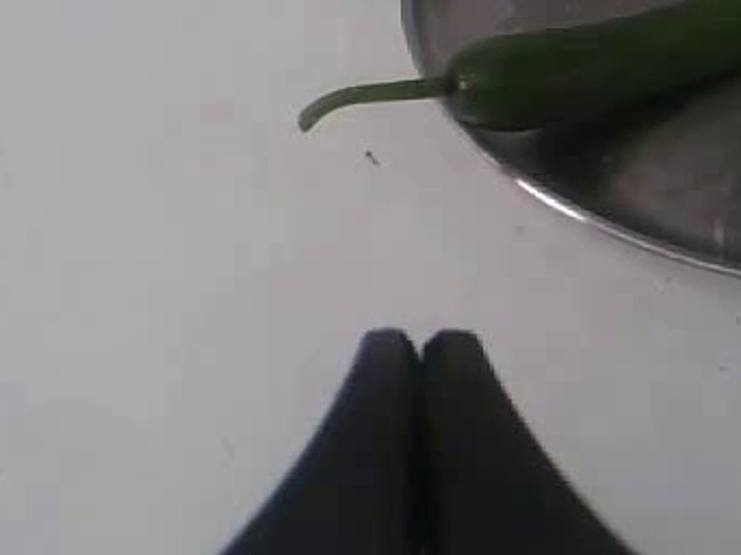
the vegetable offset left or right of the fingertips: Right 0.07 m.
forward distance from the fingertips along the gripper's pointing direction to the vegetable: 0.19 m.
